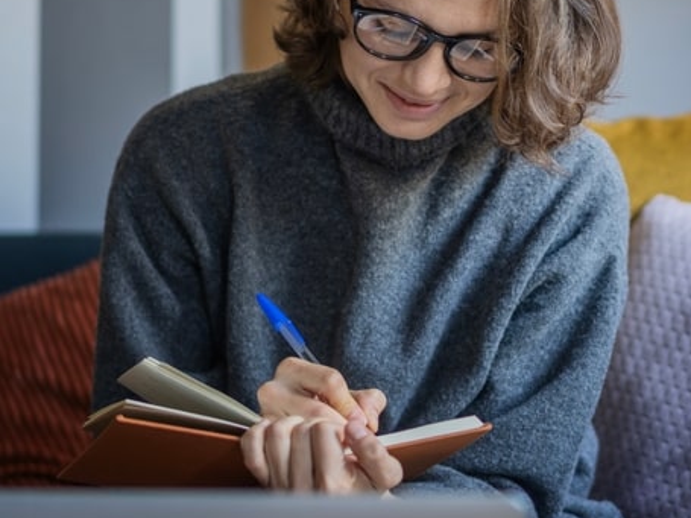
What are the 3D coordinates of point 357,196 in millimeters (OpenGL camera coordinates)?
(13, 64, -1763)

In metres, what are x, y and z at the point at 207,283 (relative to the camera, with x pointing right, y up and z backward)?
(-0.14, -0.02, -1.79)

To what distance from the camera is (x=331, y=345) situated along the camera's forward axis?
1.75 metres

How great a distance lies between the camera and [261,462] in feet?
4.47

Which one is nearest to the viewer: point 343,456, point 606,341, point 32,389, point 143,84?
point 343,456

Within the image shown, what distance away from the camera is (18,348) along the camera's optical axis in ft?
7.53

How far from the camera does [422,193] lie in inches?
69.4

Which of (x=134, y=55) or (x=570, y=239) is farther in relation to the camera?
(x=134, y=55)

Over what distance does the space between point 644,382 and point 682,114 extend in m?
0.62

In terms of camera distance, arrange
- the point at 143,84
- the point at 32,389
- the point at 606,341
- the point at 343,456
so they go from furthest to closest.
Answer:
the point at 143,84 > the point at 32,389 > the point at 606,341 > the point at 343,456

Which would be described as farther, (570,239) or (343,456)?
(570,239)

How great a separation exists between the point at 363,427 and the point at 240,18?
1499 mm

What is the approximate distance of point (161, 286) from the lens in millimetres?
1774

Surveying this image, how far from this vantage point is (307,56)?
1779mm

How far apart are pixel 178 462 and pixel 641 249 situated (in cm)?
78

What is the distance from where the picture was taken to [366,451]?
136 cm

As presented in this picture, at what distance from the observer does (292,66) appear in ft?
5.91

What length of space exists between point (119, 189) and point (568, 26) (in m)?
0.50

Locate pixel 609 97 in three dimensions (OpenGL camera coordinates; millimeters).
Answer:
(296, 181, -1894)

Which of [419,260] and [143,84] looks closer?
[419,260]

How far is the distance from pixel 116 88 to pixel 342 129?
1073mm

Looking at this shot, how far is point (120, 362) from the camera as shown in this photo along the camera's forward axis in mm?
1757

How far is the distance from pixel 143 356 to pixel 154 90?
1048mm
